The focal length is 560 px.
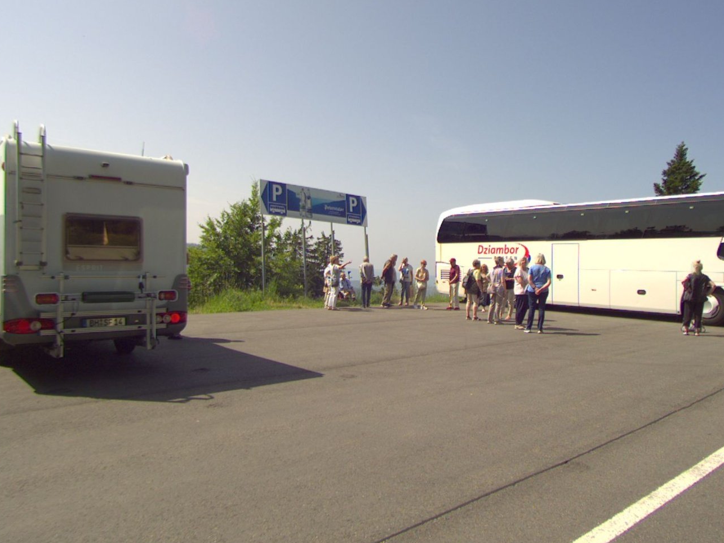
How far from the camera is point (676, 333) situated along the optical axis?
40.2 ft

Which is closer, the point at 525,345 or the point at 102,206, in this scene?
the point at 102,206

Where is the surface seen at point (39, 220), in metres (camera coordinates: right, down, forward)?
(-3.89, -0.59, 6.75)

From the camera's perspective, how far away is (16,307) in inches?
258

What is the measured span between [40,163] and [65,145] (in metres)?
0.40

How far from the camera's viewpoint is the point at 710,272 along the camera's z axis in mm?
12341

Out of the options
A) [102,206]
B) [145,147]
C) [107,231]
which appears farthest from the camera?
[107,231]

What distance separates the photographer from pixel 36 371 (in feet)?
24.8

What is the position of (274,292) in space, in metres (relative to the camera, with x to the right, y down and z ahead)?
(-3.50, 0.78, 22.27)

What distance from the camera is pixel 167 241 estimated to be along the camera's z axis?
25.4 feet

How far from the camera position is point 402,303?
19632 mm

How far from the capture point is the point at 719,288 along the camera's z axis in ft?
46.7

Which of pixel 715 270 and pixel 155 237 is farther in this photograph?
pixel 715 270

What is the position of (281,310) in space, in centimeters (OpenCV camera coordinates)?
(-239, 112, 1675)

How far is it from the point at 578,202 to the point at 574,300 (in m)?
2.95

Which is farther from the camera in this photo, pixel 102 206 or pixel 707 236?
pixel 707 236

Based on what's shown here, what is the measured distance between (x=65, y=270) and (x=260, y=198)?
1349 centimetres

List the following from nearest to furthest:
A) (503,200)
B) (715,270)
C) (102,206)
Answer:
(102,206)
(715,270)
(503,200)

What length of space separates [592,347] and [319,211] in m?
13.6

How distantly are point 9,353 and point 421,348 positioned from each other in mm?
6538

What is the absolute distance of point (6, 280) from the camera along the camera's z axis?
651 cm

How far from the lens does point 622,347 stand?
10.0 metres

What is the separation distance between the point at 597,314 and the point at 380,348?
9582mm
